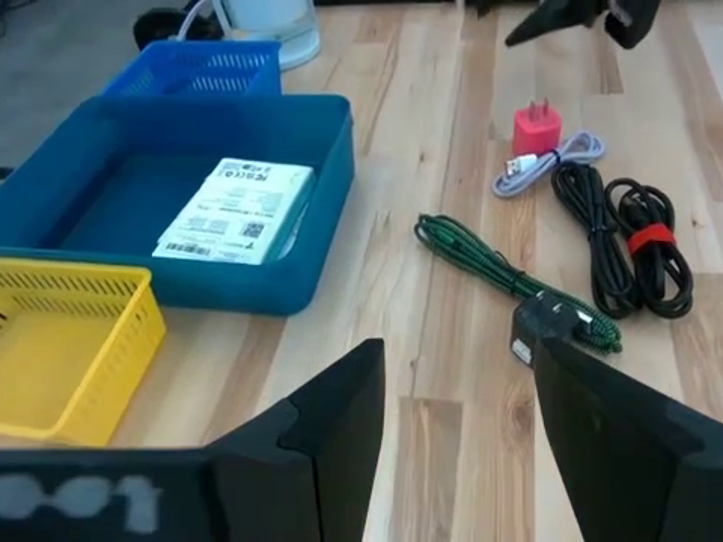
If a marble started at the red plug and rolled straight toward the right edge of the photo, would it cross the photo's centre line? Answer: No.
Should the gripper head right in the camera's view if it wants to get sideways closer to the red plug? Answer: Yes.
